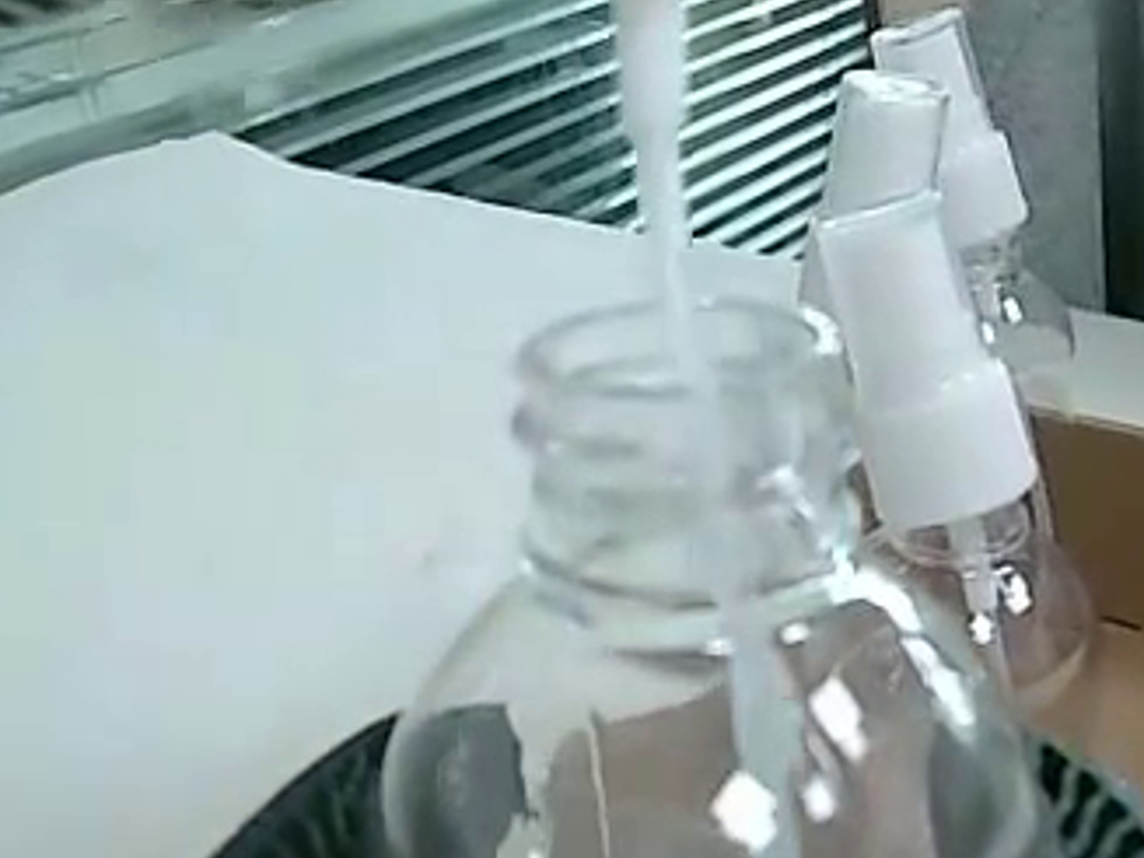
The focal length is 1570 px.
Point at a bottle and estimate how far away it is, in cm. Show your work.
Position in the image: (949, 457)
Edge pixels: (873, 488), (1028, 432)
Apparent size = sqrt((1028 - 873)^2 + (488 - 432)^2) = 165 px
Real size ≈ 2.5 cm
Depth = focal length * real size / apparent size = 1570 * 2.5 / 165 = 23.8 cm
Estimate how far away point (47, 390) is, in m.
0.56
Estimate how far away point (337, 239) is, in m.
0.67
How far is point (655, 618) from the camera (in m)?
0.10
